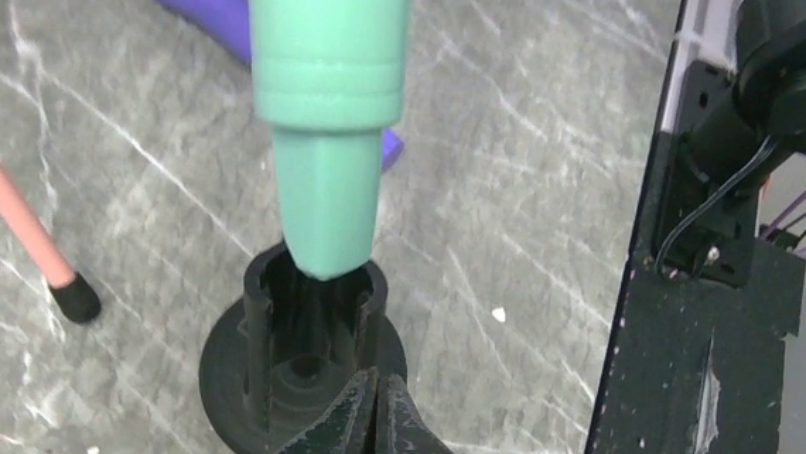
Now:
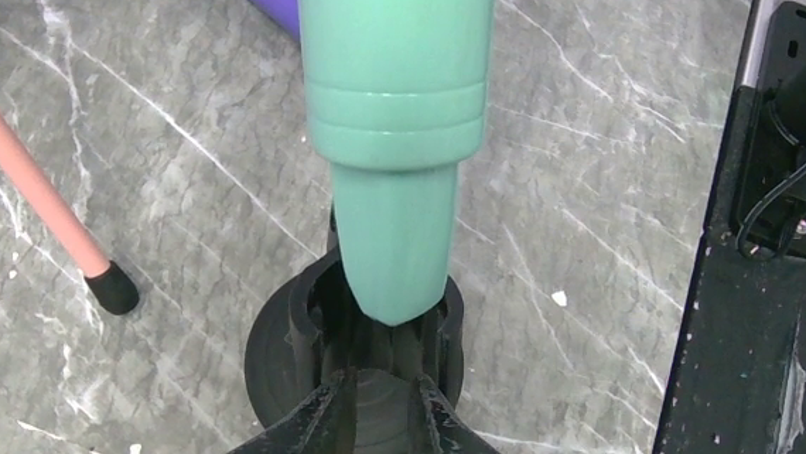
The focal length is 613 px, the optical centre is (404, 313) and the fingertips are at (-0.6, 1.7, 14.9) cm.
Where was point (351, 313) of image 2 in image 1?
[295, 303]
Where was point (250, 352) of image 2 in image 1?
[206, 359]
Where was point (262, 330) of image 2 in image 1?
[217, 337]
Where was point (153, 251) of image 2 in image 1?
[116, 265]
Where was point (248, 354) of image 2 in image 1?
[203, 361]
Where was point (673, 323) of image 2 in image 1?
[602, 338]
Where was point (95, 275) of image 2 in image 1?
[59, 284]
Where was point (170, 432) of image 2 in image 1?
[128, 436]
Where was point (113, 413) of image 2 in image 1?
[72, 418]
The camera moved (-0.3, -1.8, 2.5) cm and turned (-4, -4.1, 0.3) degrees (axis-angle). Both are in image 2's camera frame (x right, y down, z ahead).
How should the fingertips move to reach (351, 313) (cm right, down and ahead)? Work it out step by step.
Match in image 1: (295, 303)
Lens distortion: small
With the camera's turn undone = (295, 303) rotated by (4, 4.1, -0.3) degrees = (339, 261)
Shift in y = 261 - 313 = -52 px
Pixels from centre = 261 - 313 = -52 px
Depth = (focal length × move down - pixels from centre × move ahead) / shift = (613 × (-1.8) - (-52) × 2.5) / (-52) = (-1103.4 - (-130)) / (-52) = -973.4 / (-52) = 18.7 cm
Right of the camera = (x - centre x) × depth / focal length = (351 - 404) × 18.7 / 613 = -1.6 cm
Down from the camera = (y - centre y) × depth / focal length = (313 - 313) × 18.7 / 613 = 0.0 cm
From the fingertips = (right, down, depth) - fingertips = (-1.6, 0.0, 18.7) - (-0.6, 1.7, 14.9) = (-1.0, -1.7, 3.8) cm
Would closing now pinch that exact spot? no
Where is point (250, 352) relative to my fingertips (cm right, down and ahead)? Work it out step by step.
Match in image 1: (206, 359)
Lens distortion: small
With the camera's turn undone = (206, 359) rotated by (4, 4.1, -0.3) degrees = (254, 317)
Shift in y = 317 - 352 = -35 px
Pixels from centre = 317 - 313 = 4 px
Depth = (focal length × move down - pixels from centre × move ahead) / shift = (613 × (-1.8) - 4 × 2.5) / (-35) = (-1103.4 - 10) / (-35) = -1113.4 / (-35) = 31.8 cm
Right of the camera = (x - centre x) × depth / focal length = (250 - 404) × 31.8 / 613 = -8.0 cm
Down from the camera = (y - centre y) × depth / focal length = (352 - 313) × 31.8 / 613 = 2.0 cm
From the fingertips = (right, down, depth) - fingertips = (-8.0, 2.0, 31.8) - (-0.6, 1.7, 14.9) = (-7.4, 0.3, 16.9) cm
Would closing now pinch that exact spot? no
